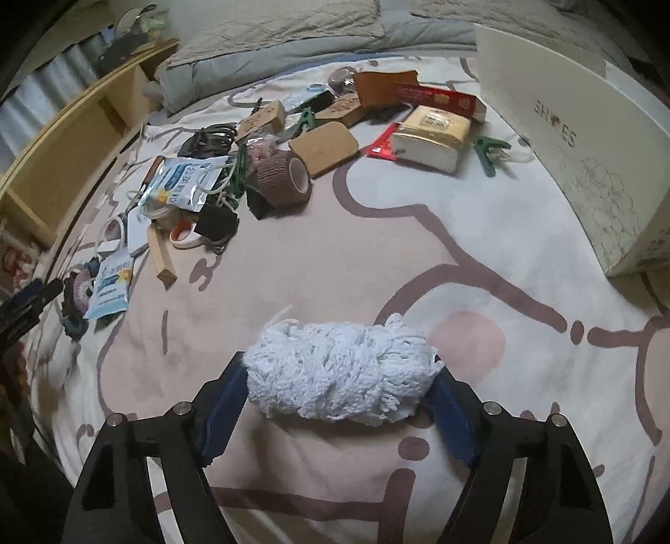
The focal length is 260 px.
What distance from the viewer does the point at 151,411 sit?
13.1 centimetres

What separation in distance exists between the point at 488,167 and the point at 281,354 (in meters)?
0.202

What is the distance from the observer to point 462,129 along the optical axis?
165 millimetres

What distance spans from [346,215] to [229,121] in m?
0.355

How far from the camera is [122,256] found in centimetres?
22.7

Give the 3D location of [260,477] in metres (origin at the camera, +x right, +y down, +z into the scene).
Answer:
(-0.038, 0.094, 0.100)

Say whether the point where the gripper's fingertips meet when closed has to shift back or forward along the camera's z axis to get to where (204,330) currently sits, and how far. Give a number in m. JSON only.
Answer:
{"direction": "forward", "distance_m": 0.024}

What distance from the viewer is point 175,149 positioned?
0.355m

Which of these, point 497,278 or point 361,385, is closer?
point 361,385

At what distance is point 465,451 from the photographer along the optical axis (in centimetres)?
6.2

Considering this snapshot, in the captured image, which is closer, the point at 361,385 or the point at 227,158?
the point at 361,385

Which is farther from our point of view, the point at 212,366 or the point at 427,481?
the point at 212,366

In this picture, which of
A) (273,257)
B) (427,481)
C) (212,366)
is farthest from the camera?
(273,257)

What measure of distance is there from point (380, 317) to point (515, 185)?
15.2 cm

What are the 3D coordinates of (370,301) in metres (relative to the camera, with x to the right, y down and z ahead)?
(0.018, 0.007, 0.138)

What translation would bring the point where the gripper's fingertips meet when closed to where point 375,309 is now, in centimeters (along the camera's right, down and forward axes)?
(1.9, -2.6, 0.6)

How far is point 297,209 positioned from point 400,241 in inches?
3.37

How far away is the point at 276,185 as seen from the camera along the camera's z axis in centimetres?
17.3

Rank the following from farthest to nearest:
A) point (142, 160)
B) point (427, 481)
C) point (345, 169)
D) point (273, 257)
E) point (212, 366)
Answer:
point (142, 160)
point (345, 169)
point (273, 257)
point (212, 366)
point (427, 481)

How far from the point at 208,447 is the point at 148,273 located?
218mm

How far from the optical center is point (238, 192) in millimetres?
223

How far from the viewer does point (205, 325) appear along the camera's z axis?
0.155 m

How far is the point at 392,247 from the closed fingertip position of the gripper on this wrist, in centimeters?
7.2

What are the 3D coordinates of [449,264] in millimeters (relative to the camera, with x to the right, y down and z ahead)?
(64, -14, 137)

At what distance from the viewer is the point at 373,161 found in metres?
0.201

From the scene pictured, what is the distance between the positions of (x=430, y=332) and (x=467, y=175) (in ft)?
0.428

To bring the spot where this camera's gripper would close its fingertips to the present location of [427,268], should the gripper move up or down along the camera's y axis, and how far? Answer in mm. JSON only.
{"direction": "up", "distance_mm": 48}
